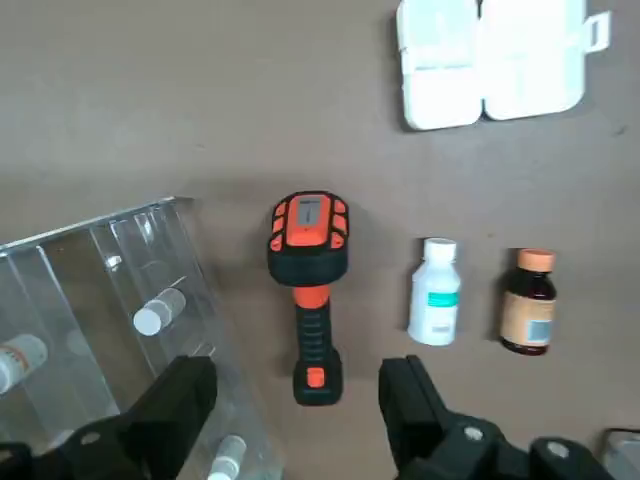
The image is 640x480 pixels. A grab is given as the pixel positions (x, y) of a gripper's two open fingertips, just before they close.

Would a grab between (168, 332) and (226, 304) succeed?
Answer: No

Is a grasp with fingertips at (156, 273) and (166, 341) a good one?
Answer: Yes

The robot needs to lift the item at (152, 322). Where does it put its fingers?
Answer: [[144, 291], [179, 327]]

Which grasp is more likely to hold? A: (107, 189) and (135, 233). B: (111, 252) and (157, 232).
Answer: A

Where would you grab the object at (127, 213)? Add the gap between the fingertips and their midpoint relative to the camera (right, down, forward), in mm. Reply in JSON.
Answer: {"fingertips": [[117, 191], [131, 231]], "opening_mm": 40, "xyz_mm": [-194, -31, 375]}

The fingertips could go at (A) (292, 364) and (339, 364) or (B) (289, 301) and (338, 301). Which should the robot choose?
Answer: B

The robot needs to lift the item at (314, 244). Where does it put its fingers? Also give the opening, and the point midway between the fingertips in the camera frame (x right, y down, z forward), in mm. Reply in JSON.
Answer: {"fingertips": [[284, 300], [341, 299]], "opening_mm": 53, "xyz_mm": [-9, 52, 359]}

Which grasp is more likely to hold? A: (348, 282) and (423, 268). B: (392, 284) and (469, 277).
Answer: B

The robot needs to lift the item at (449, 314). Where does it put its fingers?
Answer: [[398, 285], [463, 287]]

